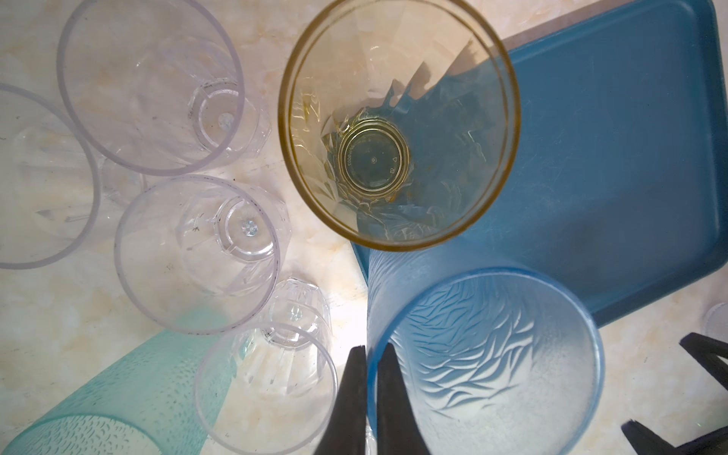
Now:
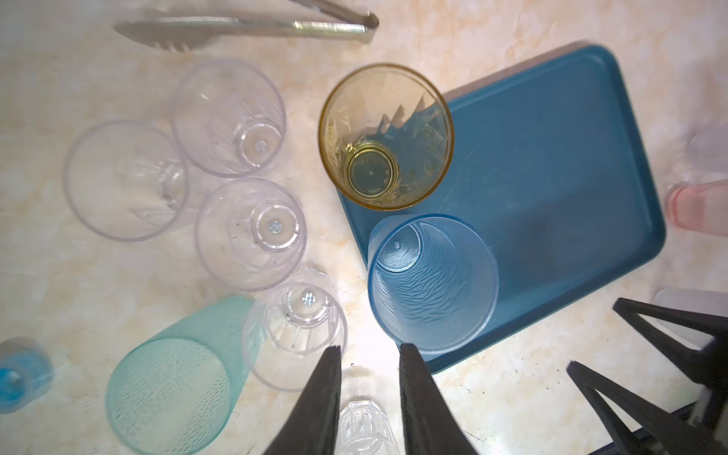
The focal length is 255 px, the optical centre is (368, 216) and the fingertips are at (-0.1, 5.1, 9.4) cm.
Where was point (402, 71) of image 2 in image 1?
[432, 1]
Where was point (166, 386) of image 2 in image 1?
out of view
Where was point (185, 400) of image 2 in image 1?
out of view
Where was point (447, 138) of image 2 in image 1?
[507, 122]
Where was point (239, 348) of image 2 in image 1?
[191, 407]
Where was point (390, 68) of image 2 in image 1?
out of view
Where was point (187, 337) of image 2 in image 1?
[101, 414]
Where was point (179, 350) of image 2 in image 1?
[90, 431]
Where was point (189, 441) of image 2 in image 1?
out of view
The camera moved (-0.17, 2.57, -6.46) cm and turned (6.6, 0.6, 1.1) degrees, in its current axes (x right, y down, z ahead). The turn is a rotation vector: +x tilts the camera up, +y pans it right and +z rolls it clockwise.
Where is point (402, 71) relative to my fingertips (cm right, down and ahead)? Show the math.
In image 1: (432, 1)
Lens distortion: small, but non-square pixels can throw off triangulation
Depth ≈ 15.3 cm
Right of the camera ≈ 2.0 cm
Down from the camera ≈ -8.1 cm
Offset = (right, down, depth) − fingertips = (2.0, -8.1, 15.3) − (-0.1, 5.1, 9.4) = (2.1, -13.2, 5.9) cm
Between the fingers? no
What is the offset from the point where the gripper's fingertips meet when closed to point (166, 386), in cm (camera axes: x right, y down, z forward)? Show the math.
In image 1: out of view, so can't triangulate
Depth ≈ 17.5 cm
Right of the camera ≈ -13.9 cm
Down from the camera ≈ 10.9 cm
Offset = (right, down, depth) − fingertips = (-13.9, 10.9, 17.5) − (-0.1, 5.1, 9.4) = (-13.8, 5.8, 8.1) cm
Between the fingers? no
